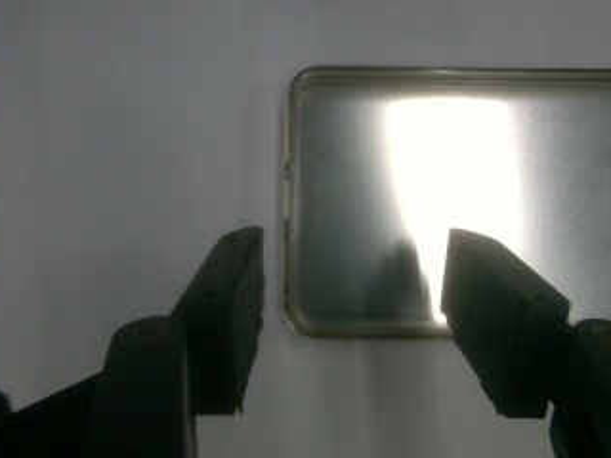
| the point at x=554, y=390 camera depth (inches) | 2.7 |
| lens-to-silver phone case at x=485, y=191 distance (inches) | 5.0 |
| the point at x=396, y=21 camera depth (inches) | 5.2 |
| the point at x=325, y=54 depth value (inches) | 5.2 |
